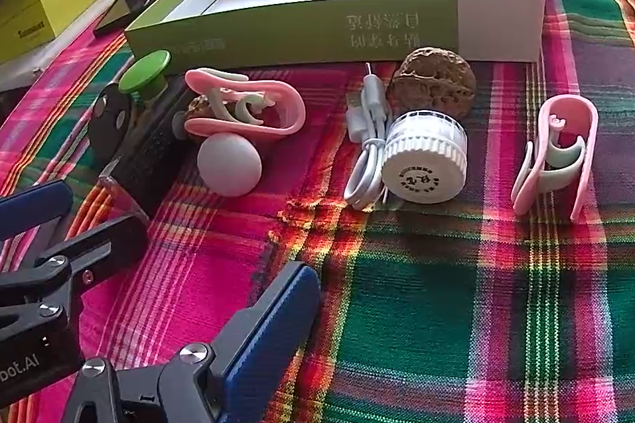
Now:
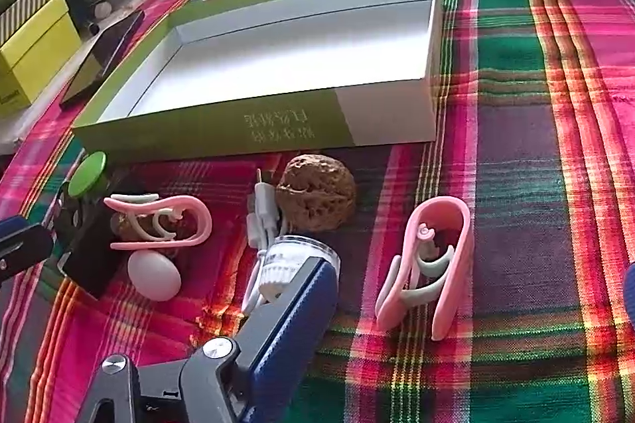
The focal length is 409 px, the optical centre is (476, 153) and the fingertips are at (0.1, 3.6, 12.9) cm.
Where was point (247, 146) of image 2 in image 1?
[338, 53]
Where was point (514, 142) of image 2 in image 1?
[608, 72]
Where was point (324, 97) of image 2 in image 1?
[442, 2]
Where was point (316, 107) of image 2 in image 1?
[430, 13]
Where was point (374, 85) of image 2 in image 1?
out of view
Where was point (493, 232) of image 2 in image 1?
[605, 138]
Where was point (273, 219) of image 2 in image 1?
[383, 110]
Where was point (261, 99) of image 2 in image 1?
[370, 0]
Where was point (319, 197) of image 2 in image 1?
[446, 85]
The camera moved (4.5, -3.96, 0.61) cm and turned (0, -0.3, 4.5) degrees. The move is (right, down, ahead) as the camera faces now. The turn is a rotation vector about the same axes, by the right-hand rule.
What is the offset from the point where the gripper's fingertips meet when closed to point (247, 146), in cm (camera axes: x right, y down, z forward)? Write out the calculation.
Match in image 1: (338, 53)
Lens distortion: too large to triangulate
Estimated depth ≈ 17.9 cm
Right of the camera ≈ -11.3 cm
Down from the camera ≈ -0.4 cm
Offset = (right, down, depth) - fingertips = (-11.3, -0.4, 17.9) - (0.1, 3.6, 12.9) = (-11.4, -4.0, 5.0) cm
Is that point where the fingertips would close? no
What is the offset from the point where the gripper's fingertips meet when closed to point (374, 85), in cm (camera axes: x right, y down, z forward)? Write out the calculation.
Match in image 1: out of view, so can't triangulate
Estimated depth ≈ 15.7 cm
Right of the camera = (x - centre x) * depth / focal length = (374 - 476) * 15.7 / 409 = -3.9 cm
Down from the camera = (y - centre y) * depth / focal length = (85 - 153) * 15.7 / 409 = -2.6 cm
Offset = (right, down, depth) - fingertips = (-3.9, -2.6, 15.7) - (0.1, 3.6, 12.9) = (-4.0, -6.2, 2.8) cm
Is that point where the fingertips would close? no
